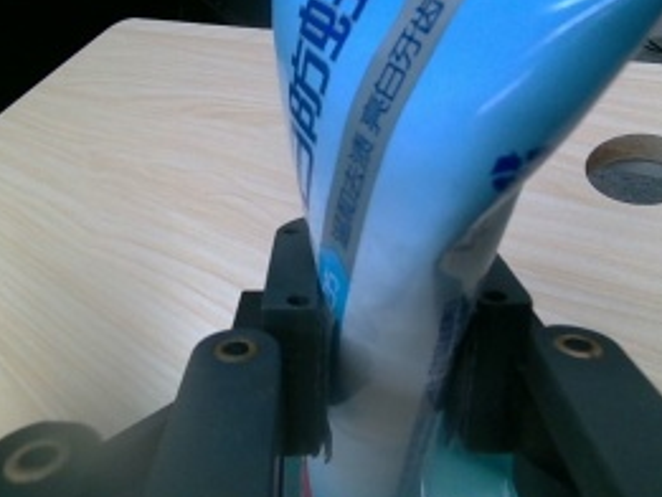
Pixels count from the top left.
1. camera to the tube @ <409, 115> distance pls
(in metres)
0.058
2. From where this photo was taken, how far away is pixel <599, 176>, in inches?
11.2
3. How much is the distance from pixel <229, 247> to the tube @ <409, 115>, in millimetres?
274
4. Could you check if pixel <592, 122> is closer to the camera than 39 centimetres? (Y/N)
Y.
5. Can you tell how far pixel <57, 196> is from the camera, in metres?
0.414
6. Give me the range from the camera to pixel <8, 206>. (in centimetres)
42.3
